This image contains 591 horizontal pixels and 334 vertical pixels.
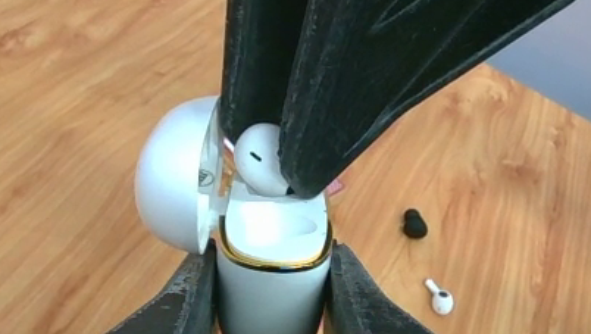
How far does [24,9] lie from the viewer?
55.6 cm

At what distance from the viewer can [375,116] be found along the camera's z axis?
130mm

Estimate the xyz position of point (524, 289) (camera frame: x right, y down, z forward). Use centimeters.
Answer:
(18.7, 10.1, 52.3)

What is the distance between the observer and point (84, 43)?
1.811 ft

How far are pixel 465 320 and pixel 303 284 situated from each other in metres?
0.399

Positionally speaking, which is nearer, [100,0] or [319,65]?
[319,65]

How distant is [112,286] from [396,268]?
0.215 metres

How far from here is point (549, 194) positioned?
0.620m

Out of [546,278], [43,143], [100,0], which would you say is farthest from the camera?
[100,0]

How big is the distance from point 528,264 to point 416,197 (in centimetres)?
11.0

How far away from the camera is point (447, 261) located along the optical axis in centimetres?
51.6

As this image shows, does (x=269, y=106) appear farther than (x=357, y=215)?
No

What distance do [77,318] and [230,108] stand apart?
0.295 meters

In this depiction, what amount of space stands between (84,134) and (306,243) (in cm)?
40.3

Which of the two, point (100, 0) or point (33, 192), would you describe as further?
point (100, 0)

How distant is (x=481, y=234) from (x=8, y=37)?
17.12 inches

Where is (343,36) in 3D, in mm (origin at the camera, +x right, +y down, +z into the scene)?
(8, -23, 112)

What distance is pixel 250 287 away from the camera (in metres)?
0.115

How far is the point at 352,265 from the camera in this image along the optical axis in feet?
0.432

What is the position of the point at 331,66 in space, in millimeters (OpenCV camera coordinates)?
(6, -18, 114)

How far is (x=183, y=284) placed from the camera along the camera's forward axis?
0.115 metres

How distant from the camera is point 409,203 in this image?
1.797 feet

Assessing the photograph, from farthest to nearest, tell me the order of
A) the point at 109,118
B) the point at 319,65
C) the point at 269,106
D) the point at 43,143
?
1. the point at 109,118
2. the point at 43,143
3. the point at 269,106
4. the point at 319,65
